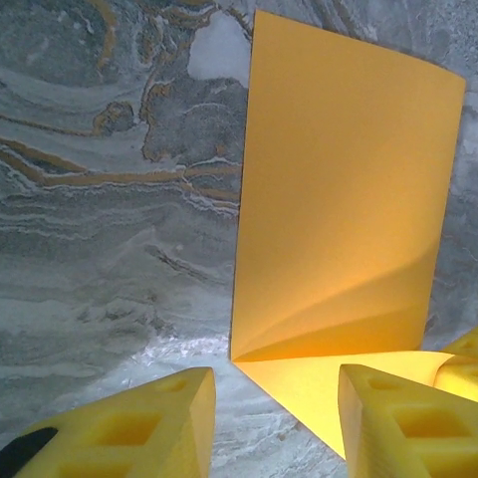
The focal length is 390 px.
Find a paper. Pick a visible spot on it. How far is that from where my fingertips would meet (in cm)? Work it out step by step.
Where the fingertips would meet: pixel (274, 386), depth ≈ 9.3 cm
Paper: pixel (354, 119), depth ≈ 13.2 cm
Ahead = object depth − fingertip depth = 13.2 − 9.3 = 3.9 cm
Right of the fingertips ≈ 2.7 cm
Down from the fingertips ≈ -7.5 cm
Straight-line distance = √(ahead² + right² + down²) = √(3.9² + 2.7² + (-7.5)²) = 8.9 cm
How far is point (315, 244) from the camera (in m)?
0.132
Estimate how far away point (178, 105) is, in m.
0.097
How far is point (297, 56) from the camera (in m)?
0.114
